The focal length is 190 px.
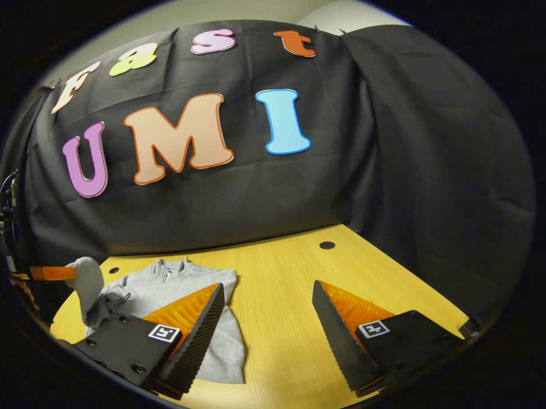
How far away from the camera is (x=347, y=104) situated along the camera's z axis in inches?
26.23

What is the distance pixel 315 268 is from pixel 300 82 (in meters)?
0.811

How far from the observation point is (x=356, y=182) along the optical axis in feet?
2.457

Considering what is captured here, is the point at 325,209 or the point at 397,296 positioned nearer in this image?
the point at 397,296

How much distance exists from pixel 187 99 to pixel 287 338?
82.7 cm

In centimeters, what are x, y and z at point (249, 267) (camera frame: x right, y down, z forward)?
(-6.9, 21.5, 50.9)

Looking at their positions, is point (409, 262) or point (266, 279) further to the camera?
point (409, 262)

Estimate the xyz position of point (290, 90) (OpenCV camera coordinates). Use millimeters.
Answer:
(78, -530, 600)

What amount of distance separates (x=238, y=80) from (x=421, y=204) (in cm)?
95.8

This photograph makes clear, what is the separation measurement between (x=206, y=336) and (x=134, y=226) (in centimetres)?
67.4

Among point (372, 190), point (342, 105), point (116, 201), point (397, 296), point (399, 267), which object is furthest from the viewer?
point (372, 190)

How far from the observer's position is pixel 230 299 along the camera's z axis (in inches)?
14.95

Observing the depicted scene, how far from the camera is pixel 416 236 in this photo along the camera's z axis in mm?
657

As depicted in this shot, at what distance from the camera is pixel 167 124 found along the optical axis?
0.500 metres

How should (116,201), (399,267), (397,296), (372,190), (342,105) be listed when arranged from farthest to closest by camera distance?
(372,190), (342,105), (116,201), (399,267), (397,296)

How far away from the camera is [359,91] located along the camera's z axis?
69.1cm

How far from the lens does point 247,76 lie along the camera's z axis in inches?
21.34

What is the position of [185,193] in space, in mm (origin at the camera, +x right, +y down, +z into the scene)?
(-299, -45, 573)

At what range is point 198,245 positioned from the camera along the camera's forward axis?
2.037ft

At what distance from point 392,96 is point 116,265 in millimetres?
1529

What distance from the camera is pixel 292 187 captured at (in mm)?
648

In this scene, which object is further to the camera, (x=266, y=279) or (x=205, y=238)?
(x=205, y=238)

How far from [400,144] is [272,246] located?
0.767m
